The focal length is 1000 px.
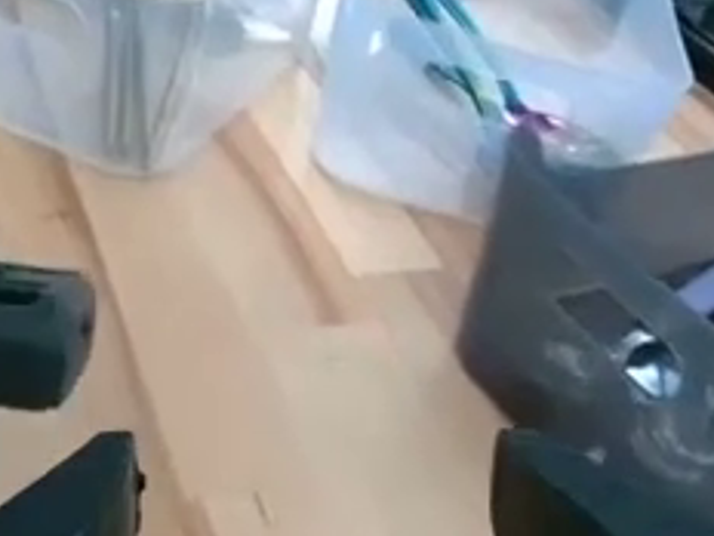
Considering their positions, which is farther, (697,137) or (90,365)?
(697,137)

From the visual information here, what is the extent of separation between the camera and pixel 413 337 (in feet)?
1.194

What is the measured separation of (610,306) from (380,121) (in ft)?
0.470

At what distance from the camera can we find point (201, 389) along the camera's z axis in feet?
1.038

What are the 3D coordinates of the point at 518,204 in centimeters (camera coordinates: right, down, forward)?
(4.9, -1.9, 32.0)

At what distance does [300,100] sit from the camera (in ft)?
1.583

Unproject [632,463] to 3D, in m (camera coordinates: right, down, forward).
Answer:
(0.080, 0.058, 0.303)

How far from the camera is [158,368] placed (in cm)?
31.9

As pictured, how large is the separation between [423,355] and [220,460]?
0.093 m

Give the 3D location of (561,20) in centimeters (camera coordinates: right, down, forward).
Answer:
(10.5, -12.9, 54.2)

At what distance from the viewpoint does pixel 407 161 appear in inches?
16.27

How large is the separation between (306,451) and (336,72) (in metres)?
0.159

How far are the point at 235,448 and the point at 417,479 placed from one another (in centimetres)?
5.7

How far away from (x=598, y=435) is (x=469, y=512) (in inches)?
1.81

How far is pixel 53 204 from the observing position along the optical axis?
0.371 metres

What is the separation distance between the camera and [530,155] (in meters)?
0.324

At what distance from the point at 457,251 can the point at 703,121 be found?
229mm

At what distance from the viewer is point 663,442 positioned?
0.952 ft

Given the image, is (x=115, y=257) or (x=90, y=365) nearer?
(x=90, y=365)

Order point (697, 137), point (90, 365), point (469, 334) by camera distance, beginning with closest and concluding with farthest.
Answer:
point (90, 365)
point (469, 334)
point (697, 137)

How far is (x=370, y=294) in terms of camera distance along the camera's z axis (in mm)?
377

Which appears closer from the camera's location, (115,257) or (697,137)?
(115,257)

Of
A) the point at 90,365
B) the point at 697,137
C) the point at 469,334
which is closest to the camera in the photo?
the point at 90,365
